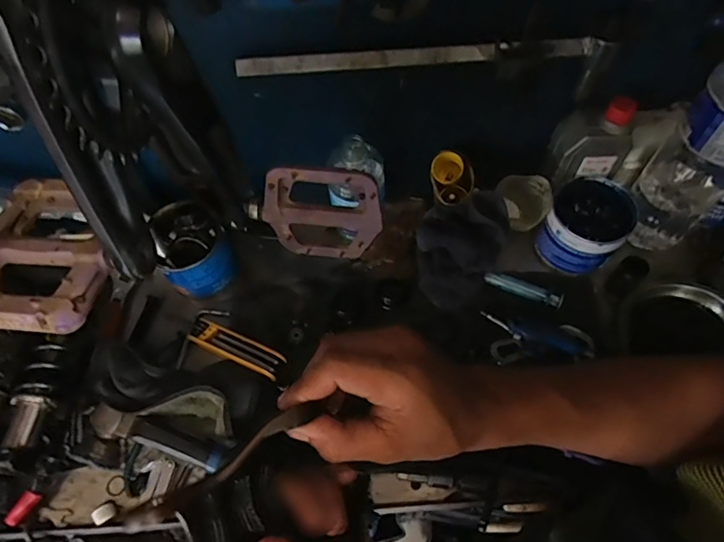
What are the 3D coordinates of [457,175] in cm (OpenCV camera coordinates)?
(13.1, -13.1, 67.0)

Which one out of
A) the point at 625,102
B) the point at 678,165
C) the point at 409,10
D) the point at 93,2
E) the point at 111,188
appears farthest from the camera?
the point at 678,165

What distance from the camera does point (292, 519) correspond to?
0.293 meters

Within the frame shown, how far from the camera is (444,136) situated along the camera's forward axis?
63.7 cm

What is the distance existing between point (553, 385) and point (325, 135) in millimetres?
425

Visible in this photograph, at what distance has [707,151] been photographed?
19.82 inches

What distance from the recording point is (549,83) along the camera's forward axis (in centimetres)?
52.5

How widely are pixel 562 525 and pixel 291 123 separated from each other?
510mm

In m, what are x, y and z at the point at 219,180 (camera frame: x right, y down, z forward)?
(-0.101, -0.065, 0.347)

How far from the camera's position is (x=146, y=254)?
32.6cm

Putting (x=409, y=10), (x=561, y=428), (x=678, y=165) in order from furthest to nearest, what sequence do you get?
(x=678, y=165)
(x=409, y=10)
(x=561, y=428)

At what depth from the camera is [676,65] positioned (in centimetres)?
53.4

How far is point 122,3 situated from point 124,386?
1.469ft

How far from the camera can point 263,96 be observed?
0.567 meters

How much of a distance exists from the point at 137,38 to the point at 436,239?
42.9 cm

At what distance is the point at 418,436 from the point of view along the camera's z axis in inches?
11.59

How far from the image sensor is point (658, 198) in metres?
0.650

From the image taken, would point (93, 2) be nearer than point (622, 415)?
Yes

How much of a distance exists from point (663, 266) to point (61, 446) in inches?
30.76

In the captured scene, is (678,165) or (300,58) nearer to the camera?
(300,58)

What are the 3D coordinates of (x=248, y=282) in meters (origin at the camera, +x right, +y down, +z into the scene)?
(-0.159, 0.016, 0.682)

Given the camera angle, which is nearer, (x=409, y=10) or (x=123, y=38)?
(x=123, y=38)

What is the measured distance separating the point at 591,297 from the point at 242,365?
0.468 meters
